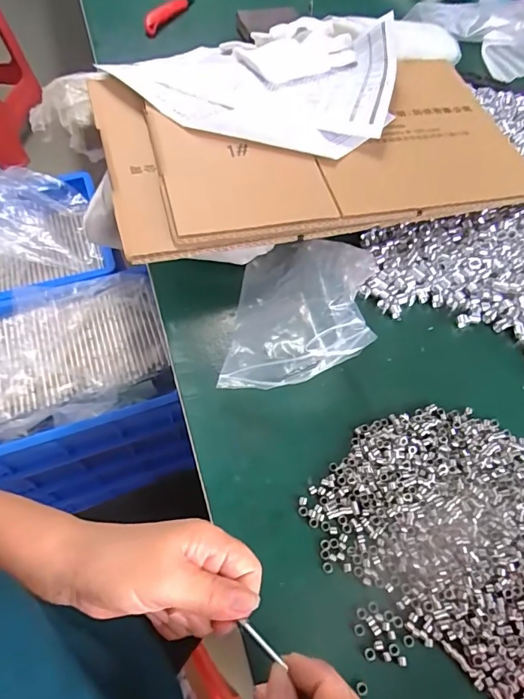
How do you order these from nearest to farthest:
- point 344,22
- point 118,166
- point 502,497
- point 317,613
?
1. point 317,613
2. point 502,497
3. point 118,166
4. point 344,22

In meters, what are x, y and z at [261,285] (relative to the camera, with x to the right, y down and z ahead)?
(0.000, -0.066, 0.479)

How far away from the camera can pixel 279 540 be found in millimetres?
353

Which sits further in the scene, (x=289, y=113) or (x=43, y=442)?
(x=43, y=442)

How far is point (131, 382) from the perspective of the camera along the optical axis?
828mm

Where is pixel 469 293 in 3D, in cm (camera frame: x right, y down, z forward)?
(22.1, -5.9, 47.9)

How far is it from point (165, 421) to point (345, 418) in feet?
1.688

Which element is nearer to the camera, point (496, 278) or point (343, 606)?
point (343, 606)

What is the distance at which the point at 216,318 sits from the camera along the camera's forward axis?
18.87 inches

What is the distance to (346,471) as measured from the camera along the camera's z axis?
378 mm

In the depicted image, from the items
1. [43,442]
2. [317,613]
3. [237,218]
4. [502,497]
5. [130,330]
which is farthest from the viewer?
[130,330]

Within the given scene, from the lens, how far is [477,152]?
21.02 inches

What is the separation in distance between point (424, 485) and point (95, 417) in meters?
0.565

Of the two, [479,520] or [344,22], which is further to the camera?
[344,22]

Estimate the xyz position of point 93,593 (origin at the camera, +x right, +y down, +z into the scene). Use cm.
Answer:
(-9.9, 14.5, 27.3)

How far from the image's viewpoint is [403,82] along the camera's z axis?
22.69 inches

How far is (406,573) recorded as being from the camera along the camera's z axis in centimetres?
33.7

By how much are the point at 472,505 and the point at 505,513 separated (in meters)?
0.028

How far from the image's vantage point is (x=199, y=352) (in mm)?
449

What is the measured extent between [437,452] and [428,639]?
14.3 centimetres

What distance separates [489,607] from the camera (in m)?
0.323

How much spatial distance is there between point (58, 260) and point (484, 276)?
77.8cm

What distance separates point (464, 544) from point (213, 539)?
0.649ft
